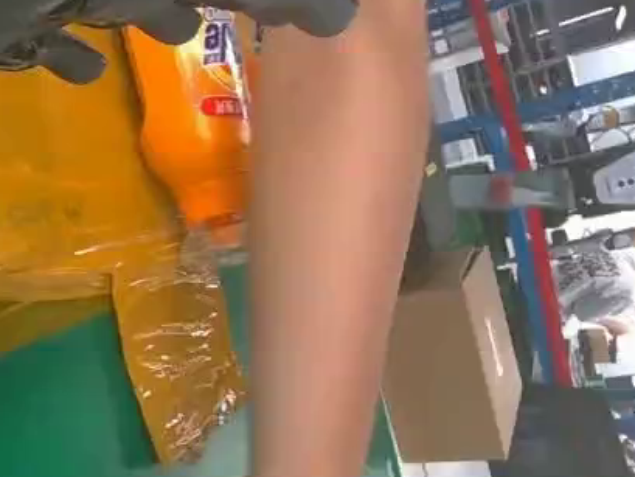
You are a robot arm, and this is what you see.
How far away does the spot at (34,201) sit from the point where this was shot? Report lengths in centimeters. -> 33.1 centimeters
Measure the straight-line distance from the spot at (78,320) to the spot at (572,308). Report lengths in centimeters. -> 318.5 centimeters
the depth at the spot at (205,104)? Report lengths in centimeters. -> 41.3 centimeters
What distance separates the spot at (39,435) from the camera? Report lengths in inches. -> 12.5 inches
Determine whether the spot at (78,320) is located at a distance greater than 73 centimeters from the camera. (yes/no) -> no
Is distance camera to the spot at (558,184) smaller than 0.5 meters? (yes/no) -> no
